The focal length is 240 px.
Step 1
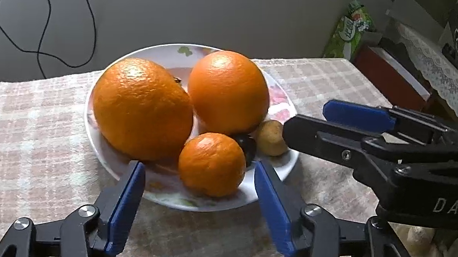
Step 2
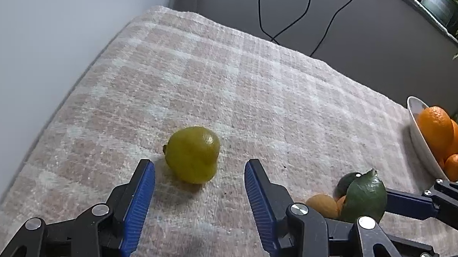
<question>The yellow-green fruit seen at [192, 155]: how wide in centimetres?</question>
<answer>3.2</answer>
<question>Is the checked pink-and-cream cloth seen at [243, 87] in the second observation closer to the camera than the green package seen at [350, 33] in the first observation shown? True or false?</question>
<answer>True.</answer>
